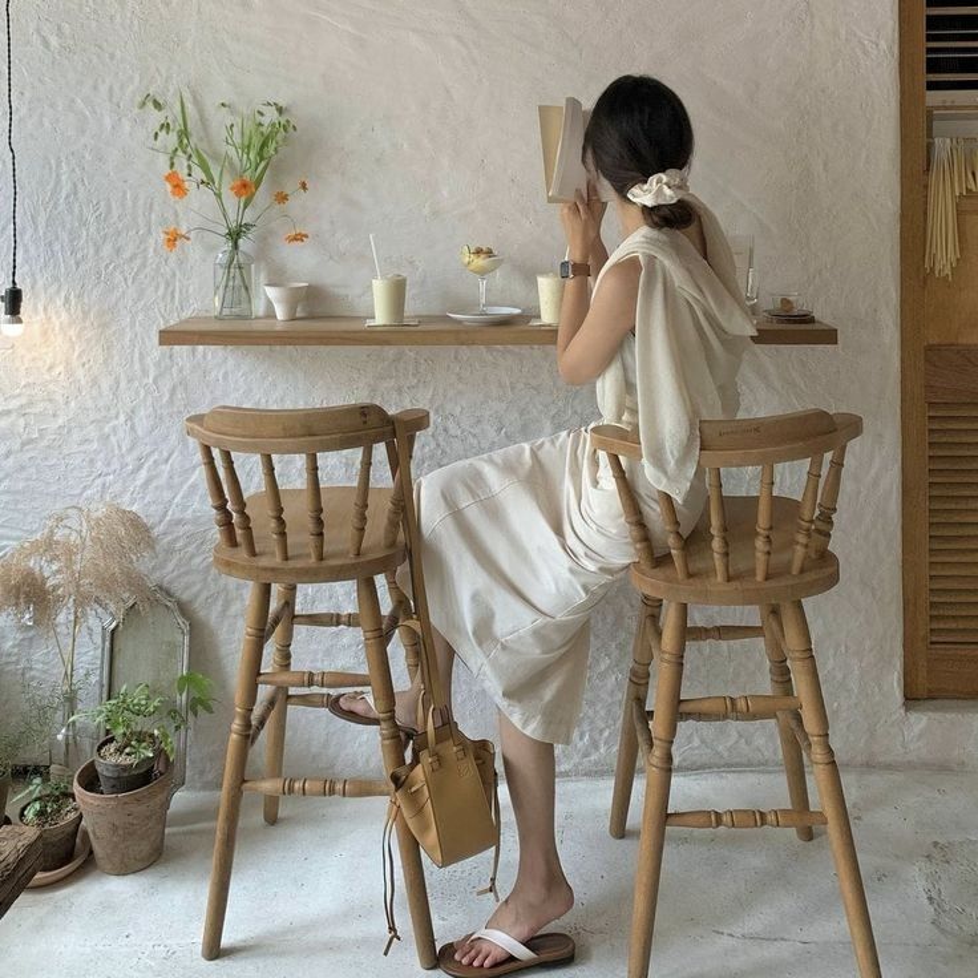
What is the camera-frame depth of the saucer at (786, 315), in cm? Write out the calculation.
Edges: (766, 315), (813, 315)
Real span across the view ≈ 10.3 cm
Apparent span = 813 - 766 = 47 px
Focal length ≈ 1180 px
Depth = focal length × real span / apparent span = 1180 × 10.3 / 47 = 258.6 cm
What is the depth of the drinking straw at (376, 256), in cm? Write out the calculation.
Edges: (371, 233), (379, 279)
Real span across the view ≈ 10.4 cm
Apparent span = √((379 - 371)² + (279 - 233)²) = 47 px
Depth = focal length × real span / apparent span = 1180 × 10.4 / 47 = 261.1 cm
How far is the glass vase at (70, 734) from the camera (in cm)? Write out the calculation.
Edges: (76, 692), (53, 775)
Real span across the view ≈ 20.0 cm
Apparent span = √((76 - 53)² + (775 - 692)²) = 86 px
Depth = focal length × real span / apparent span = 1180 × 20.0 / 86 = 274.4 cm
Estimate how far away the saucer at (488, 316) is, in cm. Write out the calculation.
Edges: (446, 314), (521, 314)
Real span across the view ≈ 15.8 cm
Apparent span = 521 - 446 = 75 px
Depth = focal length × real span / apparent span = 1180 × 15.8 / 75 = 248.6 cm
